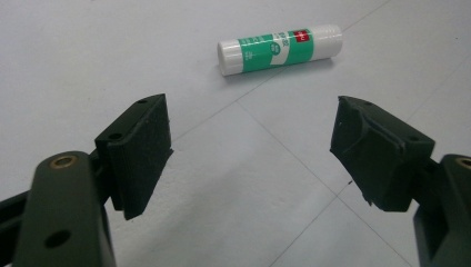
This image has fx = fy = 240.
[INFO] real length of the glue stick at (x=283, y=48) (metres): 0.10
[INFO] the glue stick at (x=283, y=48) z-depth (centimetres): 18
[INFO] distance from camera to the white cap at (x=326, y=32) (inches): 7
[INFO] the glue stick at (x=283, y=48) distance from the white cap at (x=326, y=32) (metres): 0.04
